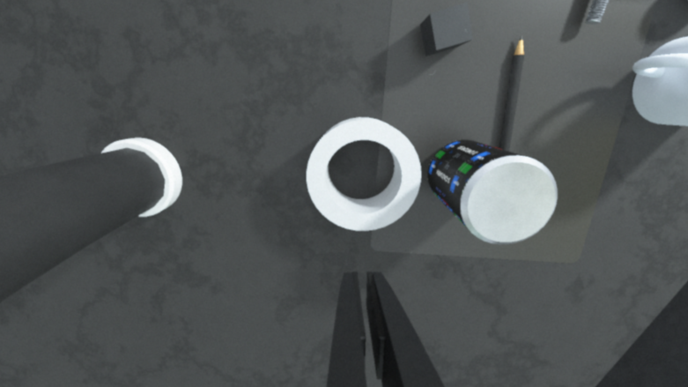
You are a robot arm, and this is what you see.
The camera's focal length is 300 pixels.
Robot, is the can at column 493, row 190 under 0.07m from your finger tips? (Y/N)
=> N.
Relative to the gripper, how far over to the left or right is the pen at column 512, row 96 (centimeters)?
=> Right 17.1cm.
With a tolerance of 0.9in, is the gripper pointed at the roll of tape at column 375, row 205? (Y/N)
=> N.
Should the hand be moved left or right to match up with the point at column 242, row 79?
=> Left.
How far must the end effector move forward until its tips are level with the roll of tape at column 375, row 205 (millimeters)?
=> Approximately 201mm.
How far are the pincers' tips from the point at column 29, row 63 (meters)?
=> Approximately 0.440m.
